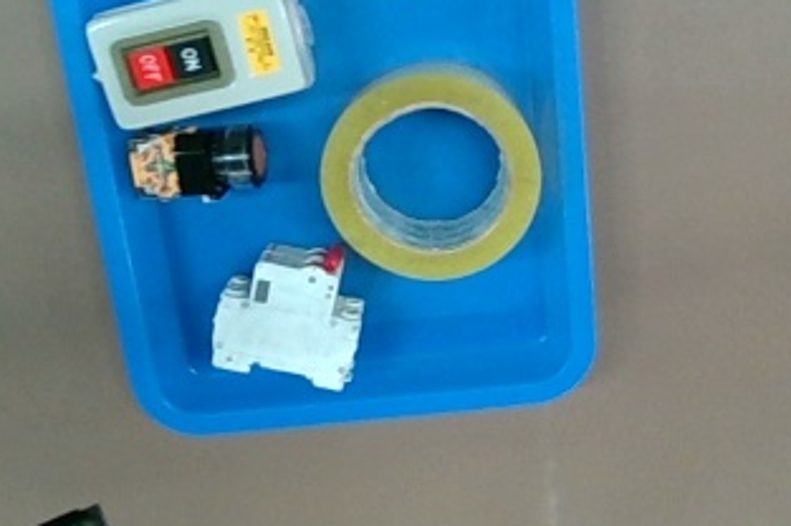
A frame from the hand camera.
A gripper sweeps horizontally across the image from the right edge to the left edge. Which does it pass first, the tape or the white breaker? The tape
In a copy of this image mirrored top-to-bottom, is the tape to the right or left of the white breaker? Right
